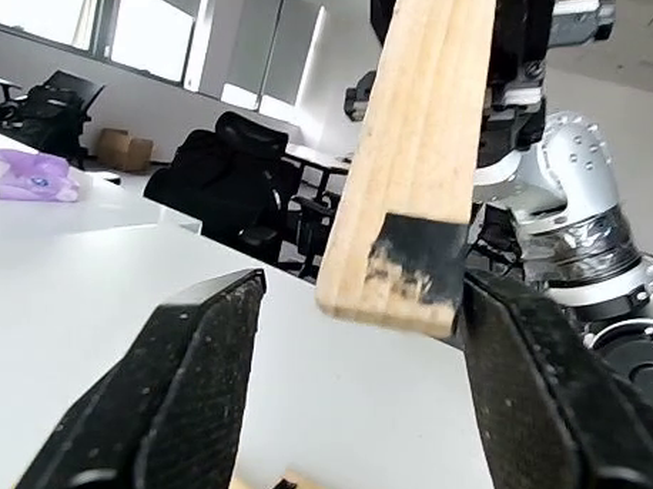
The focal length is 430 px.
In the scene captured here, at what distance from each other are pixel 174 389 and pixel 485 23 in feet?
0.44

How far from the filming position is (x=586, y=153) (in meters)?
0.27

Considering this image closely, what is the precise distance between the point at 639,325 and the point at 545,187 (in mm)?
109

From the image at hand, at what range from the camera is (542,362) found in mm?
59

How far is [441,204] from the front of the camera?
0.342 ft

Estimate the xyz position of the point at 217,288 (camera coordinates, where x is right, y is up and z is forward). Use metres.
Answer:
(-0.021, -0.008, 0.083)

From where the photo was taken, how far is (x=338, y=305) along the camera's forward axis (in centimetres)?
9.7

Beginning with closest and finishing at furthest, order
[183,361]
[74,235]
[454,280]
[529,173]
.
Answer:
[183,361] → [454,280] → [529,173] → [74,235]

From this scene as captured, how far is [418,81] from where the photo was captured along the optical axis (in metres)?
0.13

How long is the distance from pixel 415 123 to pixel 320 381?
1.268 ft

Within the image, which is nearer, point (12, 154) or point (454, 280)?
point (454, 280)

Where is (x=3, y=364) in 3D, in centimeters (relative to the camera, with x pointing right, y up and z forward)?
(-25.8, -9.6, 35.7)

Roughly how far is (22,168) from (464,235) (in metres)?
0.81

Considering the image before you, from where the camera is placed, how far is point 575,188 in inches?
10.74

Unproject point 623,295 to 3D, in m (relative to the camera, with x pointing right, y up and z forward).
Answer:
(0.195, -0.034, 0.275)

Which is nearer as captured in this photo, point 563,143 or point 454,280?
point 454,280

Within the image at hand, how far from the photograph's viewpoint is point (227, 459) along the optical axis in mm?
77

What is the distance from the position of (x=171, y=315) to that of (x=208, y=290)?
1.1 centimetres

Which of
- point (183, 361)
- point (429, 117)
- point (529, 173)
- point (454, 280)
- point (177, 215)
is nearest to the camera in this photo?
point (183, 361)

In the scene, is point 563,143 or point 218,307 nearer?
point 218,307

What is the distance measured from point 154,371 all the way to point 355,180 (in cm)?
7.0

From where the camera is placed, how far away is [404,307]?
94mm

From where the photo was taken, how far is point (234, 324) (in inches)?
3.23
